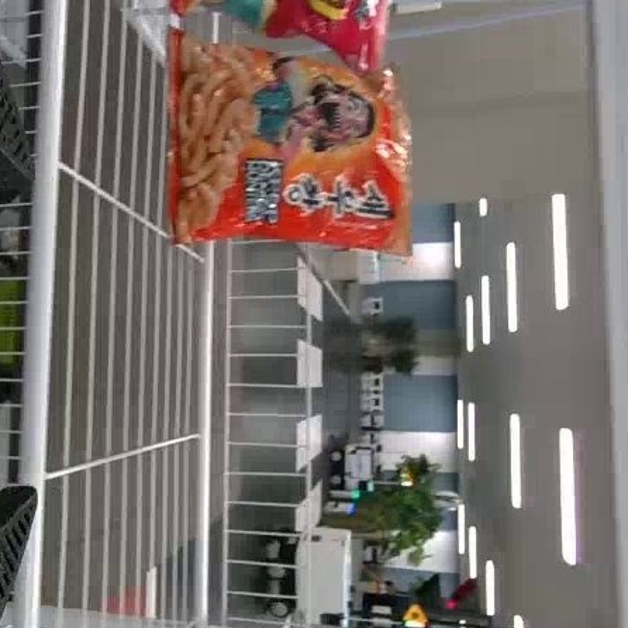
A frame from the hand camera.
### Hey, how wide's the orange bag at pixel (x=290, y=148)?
around 0.199 metres

